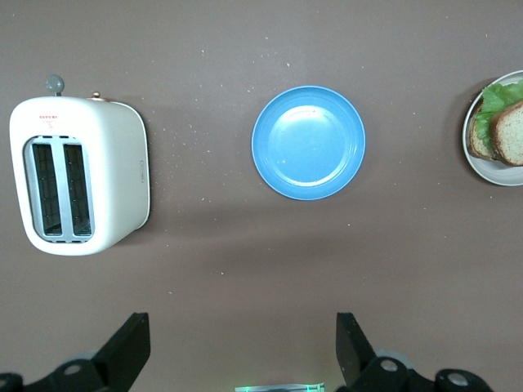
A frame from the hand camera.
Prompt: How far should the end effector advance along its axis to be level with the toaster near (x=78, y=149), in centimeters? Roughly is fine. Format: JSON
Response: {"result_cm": 30}

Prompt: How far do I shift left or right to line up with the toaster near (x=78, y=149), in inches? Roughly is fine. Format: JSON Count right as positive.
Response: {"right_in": -10}

